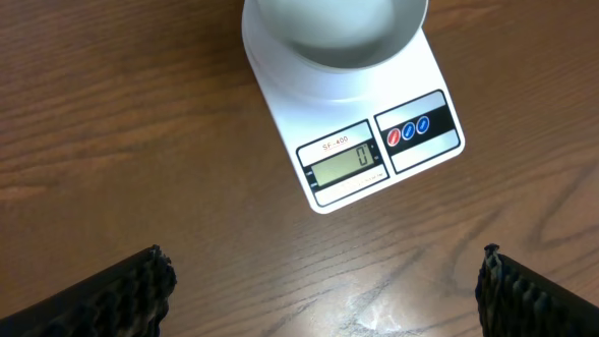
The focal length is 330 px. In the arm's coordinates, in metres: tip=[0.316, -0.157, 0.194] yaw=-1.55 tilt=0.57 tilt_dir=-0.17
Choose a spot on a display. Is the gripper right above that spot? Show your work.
Display: at (353, 159)
Going straight down, the gripper lands at: (300, 215)
Offset right in the picture ≈ 0.044 m
Offset up in the picture ≈ 0.049 m
Picture right, in the arm's axes = (cos(yaw), sin(yaw)) = (cos(-1.55), sin(-1.55)) = (0.021, -1.000)
Picture up, in the arm's axes = (-sin(yaw), cos(yaw)) = (1.000, 0.021)
Move = offset right · picture right + offset up · picture up = 0.044 · (0.021, -1.000) + 0.049 · (1.000, 0.021) = (0.050, -0.043) m
Target = tip + move = (0.316, -0.157) + (0.050, -0.043) = (0.366, -0.200) m
Distance to move = √(0.050² + (-0.043)²) = 0.066 m
Lined up (within 0.02 m)? 0.066 ≥ 0.02, so no
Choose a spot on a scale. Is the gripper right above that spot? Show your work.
Scale: at (369, 127)
Going straight down, the gripper lands at: (300, 215)
Offset right in the picture ≈ 0.058 m
Offset up in the picture ≈ 0.077 m
Picture right, in the arm's axes = (cos(yaw), sin(yaw)) = (cos(-1.55), sin(-1.55)) = (0.021, -1.000)
Picture up, in the arm's axes = (-sin(yaw), cos(yaw)) = (1.000, 0.021)
Move = offset right · picture right + offset up · picture up = 0.058 · (0.021, -1.000) + 0.077 · (1.000, 0.021) = (0.078, -0.056) m
Target = tip + move = (0.316, -0.157) + (0.078, -0.056) = (0.394, -0.213) m
Distance to move = √(0.078² + (-0.056)²) = 0.096 m
Lined up (within 0.02 m)? 0.096 ≥ 0.02, so no
